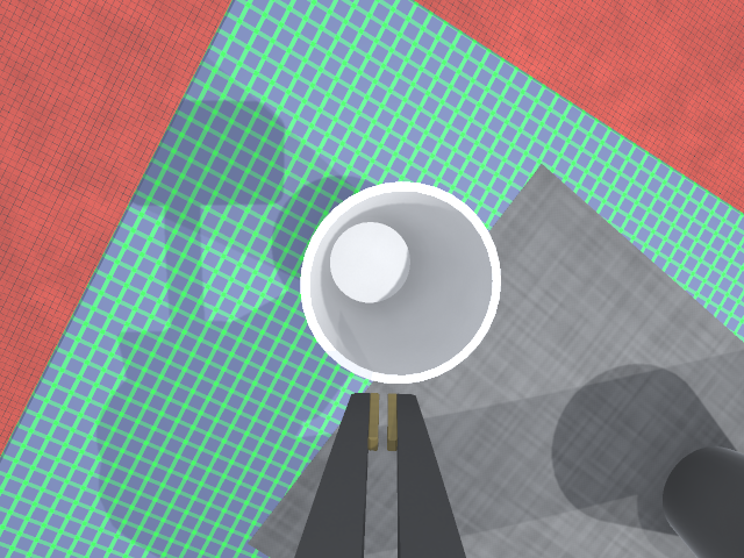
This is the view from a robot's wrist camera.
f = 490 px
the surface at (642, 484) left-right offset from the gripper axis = 15.5 centimetres right
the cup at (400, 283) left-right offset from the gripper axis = 0.8 centimetres right
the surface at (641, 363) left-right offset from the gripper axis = 14.8 centimetres right
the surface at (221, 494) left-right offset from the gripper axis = 8.5 centimetres left
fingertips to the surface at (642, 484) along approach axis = 9.3 centimetres
